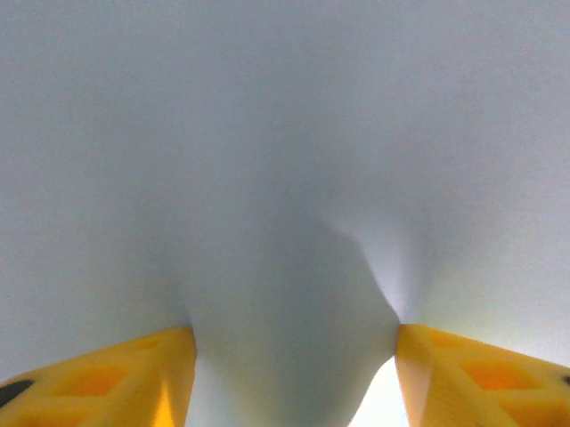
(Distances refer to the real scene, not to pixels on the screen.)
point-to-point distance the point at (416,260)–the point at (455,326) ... 0.025 m.
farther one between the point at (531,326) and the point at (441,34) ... The point at (531,326).
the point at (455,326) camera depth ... 0.092 m.
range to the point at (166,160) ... 0.073 m.
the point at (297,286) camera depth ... 0.086 m.
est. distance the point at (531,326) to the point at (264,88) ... 0.092 m.
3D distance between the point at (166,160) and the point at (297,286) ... 0.042 m.
